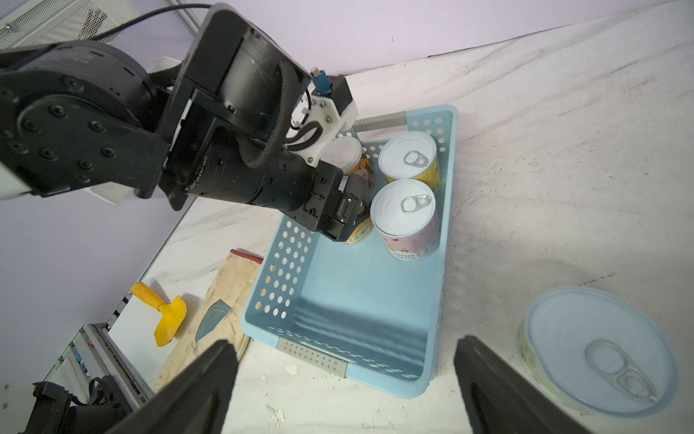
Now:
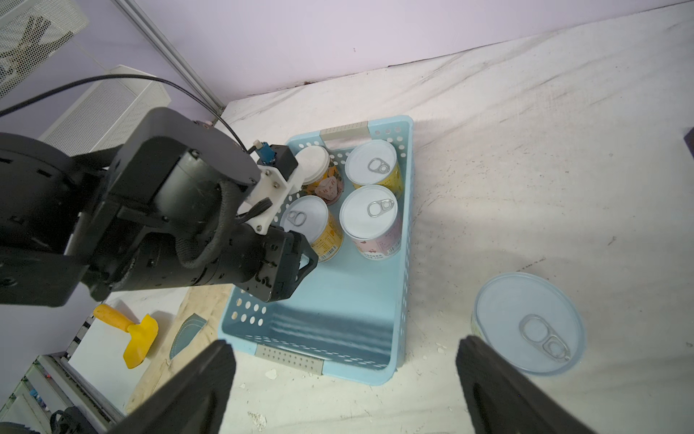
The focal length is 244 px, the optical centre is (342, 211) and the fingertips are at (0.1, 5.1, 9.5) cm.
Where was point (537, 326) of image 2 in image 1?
[609, 354]
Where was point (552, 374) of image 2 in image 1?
[630, 416]
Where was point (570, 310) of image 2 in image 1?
[657, 340]
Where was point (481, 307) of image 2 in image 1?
[535, 324]
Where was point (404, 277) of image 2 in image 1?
[441, 282]
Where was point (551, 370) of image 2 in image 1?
[629, 411]
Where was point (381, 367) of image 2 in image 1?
[411, 379]
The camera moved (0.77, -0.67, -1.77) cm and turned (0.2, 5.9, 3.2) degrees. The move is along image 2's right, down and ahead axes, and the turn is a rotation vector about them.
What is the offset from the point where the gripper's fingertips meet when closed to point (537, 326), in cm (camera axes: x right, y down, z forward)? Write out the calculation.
Same point in image 1: (609, 354)
Lens distortion: small
With the camera's turn undone = (609, 354) rotated by (-0.2, -5.9, -3.2) degrees = (566, 328)
Parallax in x = 566 - 537 = 29 px
Pixels from centre = 566 - 342 = 224 px
Depth = (focal length · move right - pixels from centre · move ahead) / parallax = (244 · 0.77 - 224 · (-1.77)) / 29 = (187.88 - (-396.48)) / 29 = 584.36 / 29 = 20.2 cm
Right of the camera ≈ 16.2 cm
Down from the camera ≈ 8.8 cm
Offset = (right, down, depth) - fingertips = (16.2, 8.8, 20.2) - (0.1, 5.1, 9.5) = (16.1, 3.7, 10.7) cm
Between the fingers? no
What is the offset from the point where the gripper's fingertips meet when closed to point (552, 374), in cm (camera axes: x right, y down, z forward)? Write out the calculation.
Same point in image 1: (630, 416)
Lens distortion: small
With the camera's turn undone = (630, 416) rotated by (-0.2, -5.9, -3.2) degrees = (586, 382)
Parallax in x = 586 - 552 = 34 px
Pixels from centre = 586 - 342 = 244 px
Depth = (focal length · move right - pixels from centre · move ahead) / parallax = (244 · 0.77 - 244 · (-1.77)) / 34 = (187.88 - (-431.88)) / 34 = 619.76 / 34 = 18.2 cm
Right of the camera ≈ 15.7 cm
Down from the camera ≈ 11.3 cm
Offset = (right, down, depth) - fingertips = (15.7, 11.3, 18.2) - (0.1, 5.1, 9.5) = (15.6, 6.2, 8.7) cm
Between the fingers? no
